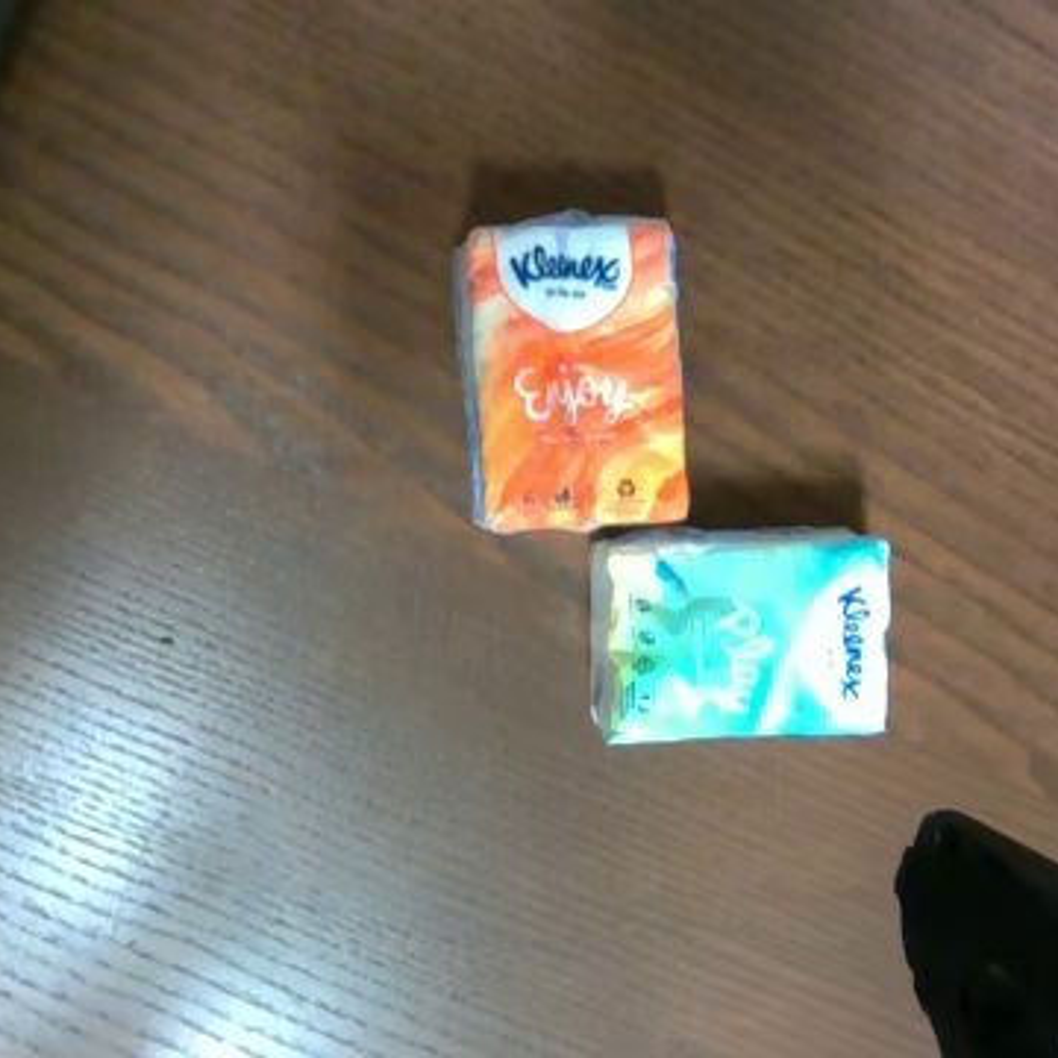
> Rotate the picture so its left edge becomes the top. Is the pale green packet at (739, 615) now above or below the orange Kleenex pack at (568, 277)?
Below.
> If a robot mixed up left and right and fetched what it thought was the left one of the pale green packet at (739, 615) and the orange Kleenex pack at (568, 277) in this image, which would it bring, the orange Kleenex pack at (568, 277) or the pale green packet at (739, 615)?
The pale green packet.
